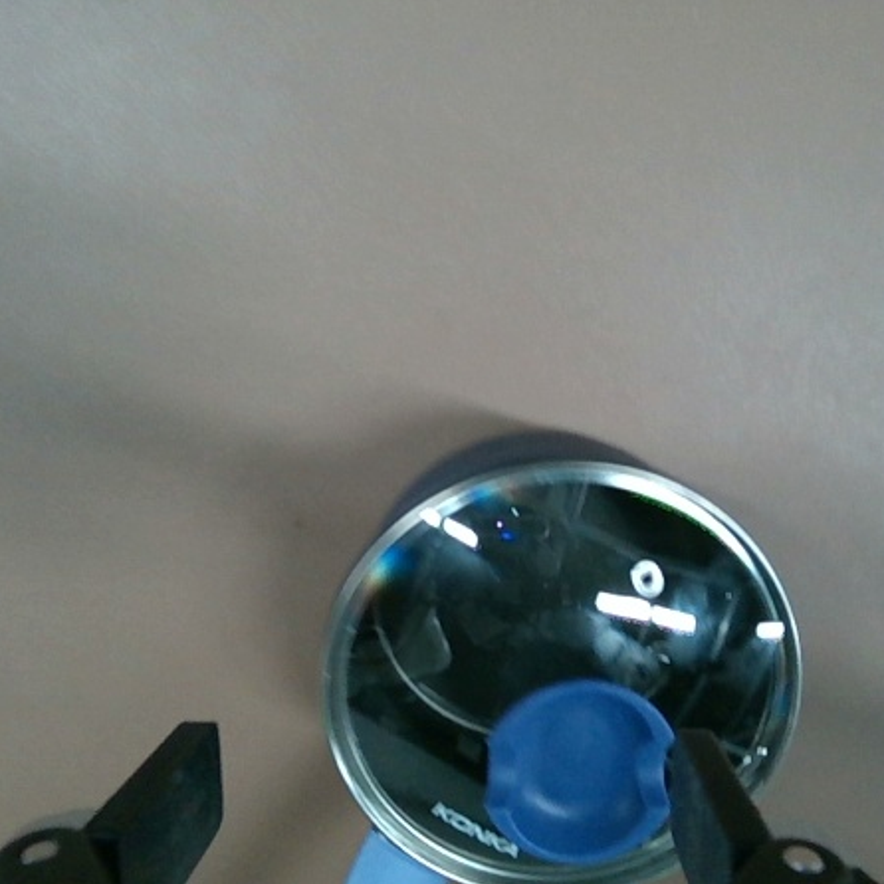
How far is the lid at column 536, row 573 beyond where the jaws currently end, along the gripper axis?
12.9 centimetres
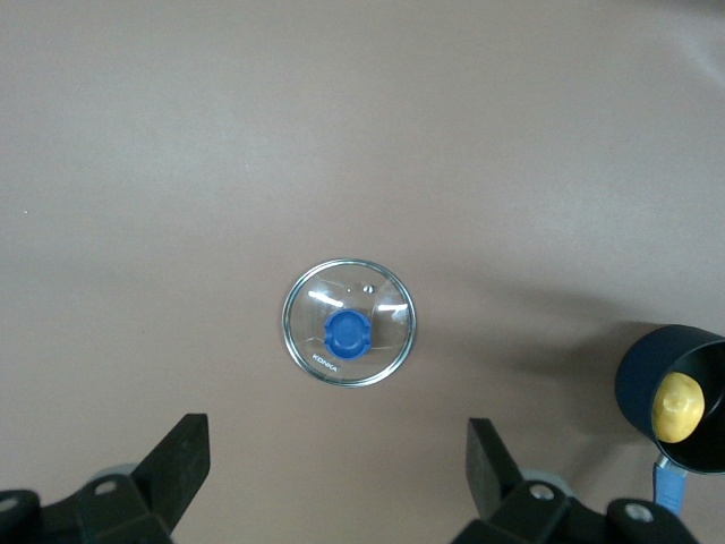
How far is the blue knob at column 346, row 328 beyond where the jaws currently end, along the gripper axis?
34.9 centimetres
